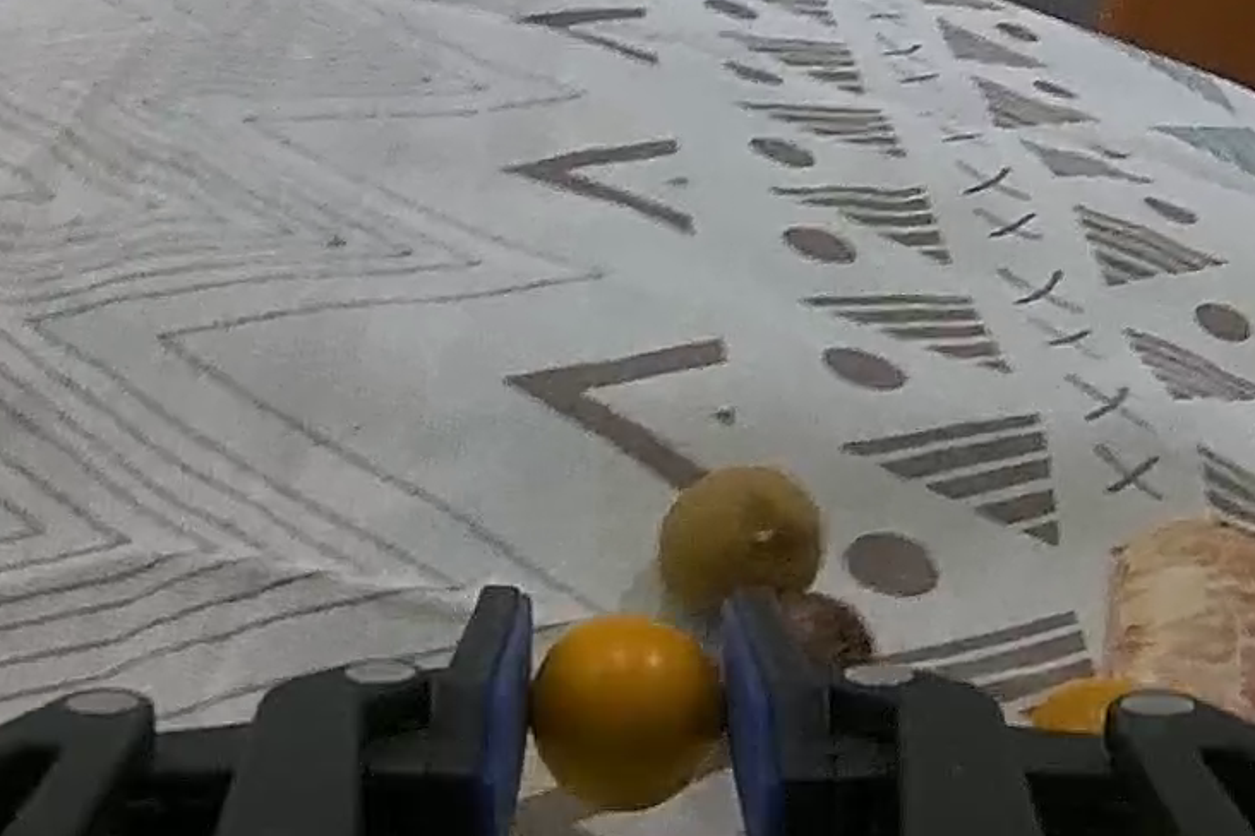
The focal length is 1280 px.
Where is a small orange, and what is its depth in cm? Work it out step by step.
Pixel: (624, 691)
Endpoints: (626, 615), (626, 809)
Size in the image = 809 - 615 = 194 px
Real size: about 2.1 cm
Distance = focal length * real size / size in the image = 1280 * 2.1 / 194 = 13.9 cm
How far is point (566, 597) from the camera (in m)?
0.204
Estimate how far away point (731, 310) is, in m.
0.271
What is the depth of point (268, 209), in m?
0.261
